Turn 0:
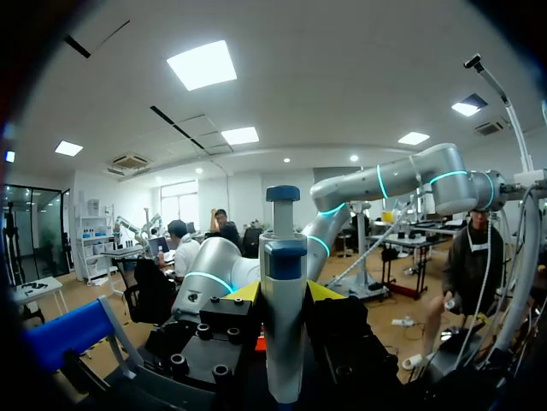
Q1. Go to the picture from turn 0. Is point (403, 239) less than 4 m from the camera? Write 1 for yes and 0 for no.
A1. 1

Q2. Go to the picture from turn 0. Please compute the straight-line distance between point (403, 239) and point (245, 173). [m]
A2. 4.48

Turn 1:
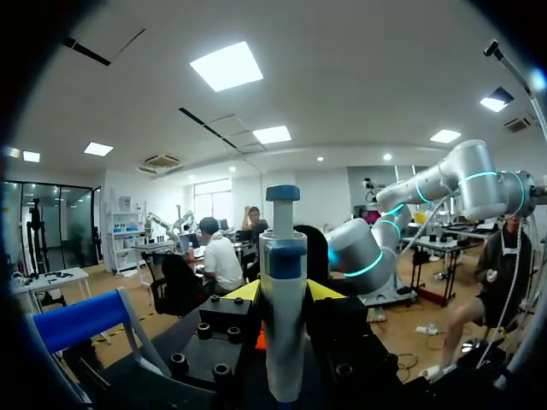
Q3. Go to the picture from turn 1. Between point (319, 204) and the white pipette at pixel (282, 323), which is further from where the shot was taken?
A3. point (319, 204)

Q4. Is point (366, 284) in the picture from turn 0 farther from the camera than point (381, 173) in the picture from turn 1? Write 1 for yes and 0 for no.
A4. 0

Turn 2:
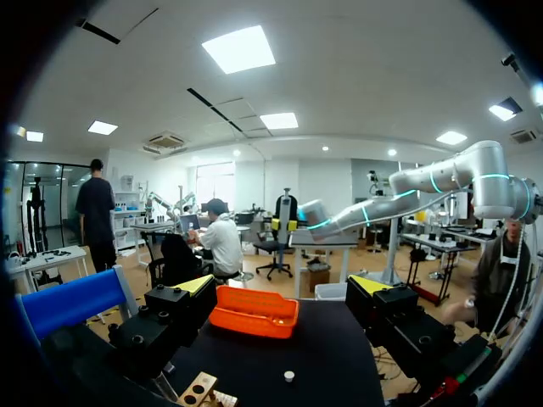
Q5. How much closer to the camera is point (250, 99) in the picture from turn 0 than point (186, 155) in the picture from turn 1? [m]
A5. 1.45

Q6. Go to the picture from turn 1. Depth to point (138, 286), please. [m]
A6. 2.34

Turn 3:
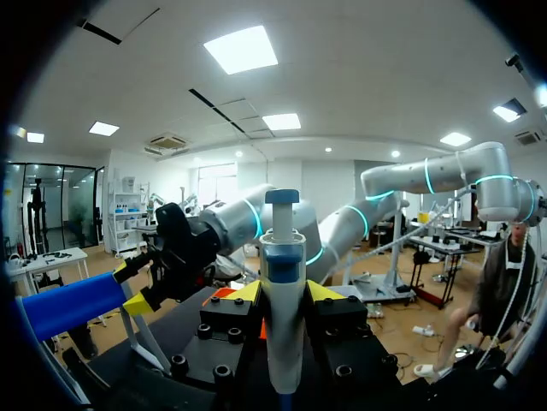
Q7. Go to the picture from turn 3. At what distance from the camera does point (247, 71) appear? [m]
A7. 1.54

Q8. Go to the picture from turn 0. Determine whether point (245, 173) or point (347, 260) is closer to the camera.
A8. point (347, 260)

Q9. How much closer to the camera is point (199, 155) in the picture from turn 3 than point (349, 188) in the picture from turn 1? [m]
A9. 0.69

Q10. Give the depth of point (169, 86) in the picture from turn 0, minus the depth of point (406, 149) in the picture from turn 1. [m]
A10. -2.14

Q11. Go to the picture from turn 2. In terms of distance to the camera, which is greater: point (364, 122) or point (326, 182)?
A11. point (326, 182)

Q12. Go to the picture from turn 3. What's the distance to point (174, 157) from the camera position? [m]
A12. 4.22

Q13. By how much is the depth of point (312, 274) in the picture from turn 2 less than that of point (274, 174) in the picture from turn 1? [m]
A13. 3.16

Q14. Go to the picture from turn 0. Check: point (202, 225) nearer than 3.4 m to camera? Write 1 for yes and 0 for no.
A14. 0

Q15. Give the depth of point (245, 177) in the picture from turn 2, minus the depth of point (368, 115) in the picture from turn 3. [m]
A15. 2.95

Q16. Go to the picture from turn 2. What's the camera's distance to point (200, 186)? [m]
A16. 5.64

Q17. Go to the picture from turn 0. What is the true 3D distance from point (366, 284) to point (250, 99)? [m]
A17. 2.91

